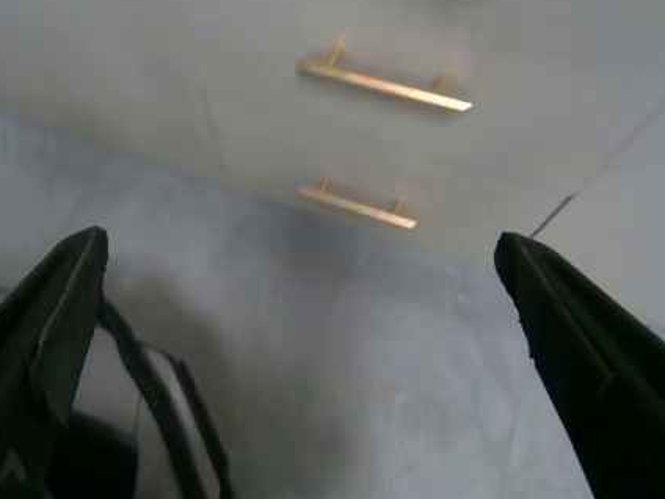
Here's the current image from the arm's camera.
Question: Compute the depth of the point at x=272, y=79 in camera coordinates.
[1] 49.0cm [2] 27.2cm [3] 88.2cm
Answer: 1

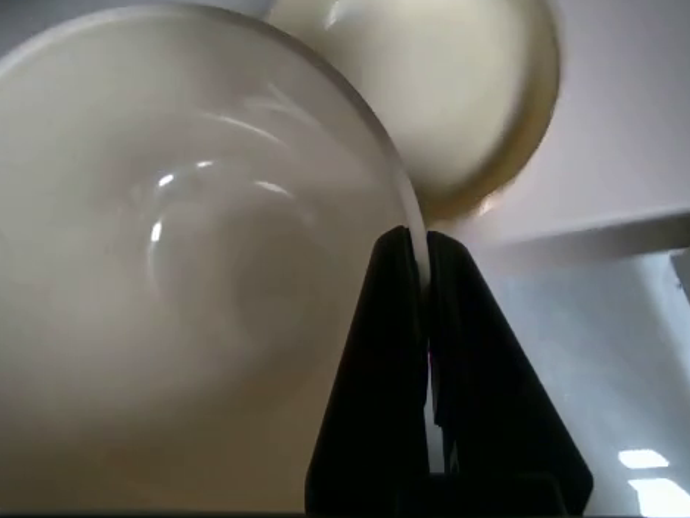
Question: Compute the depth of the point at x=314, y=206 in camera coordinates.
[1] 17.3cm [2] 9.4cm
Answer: 1

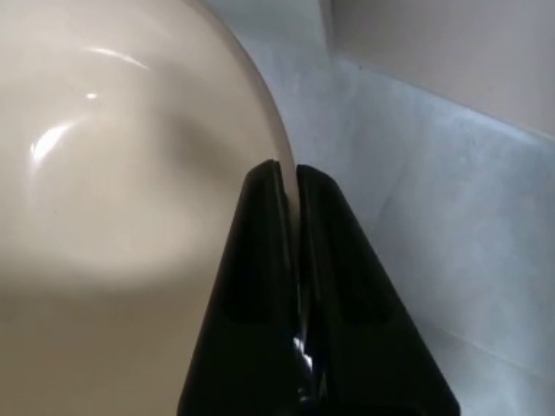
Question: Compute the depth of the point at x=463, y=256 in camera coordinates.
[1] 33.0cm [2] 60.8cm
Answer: 2

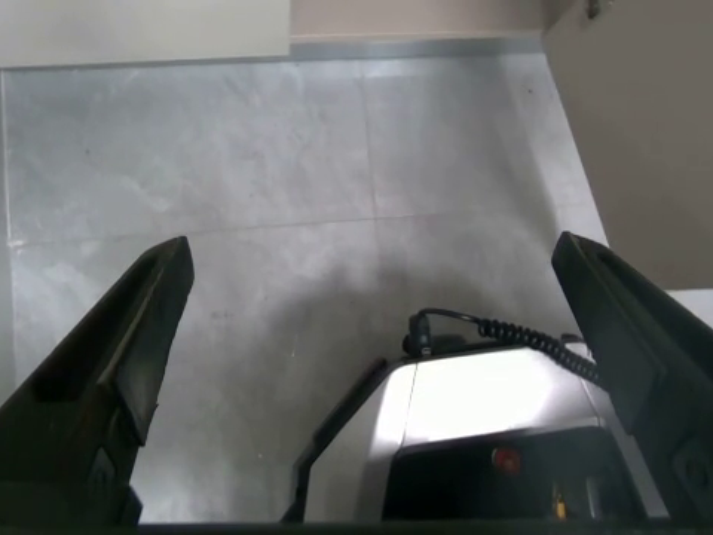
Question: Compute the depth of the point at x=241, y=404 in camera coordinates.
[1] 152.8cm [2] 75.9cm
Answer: 2

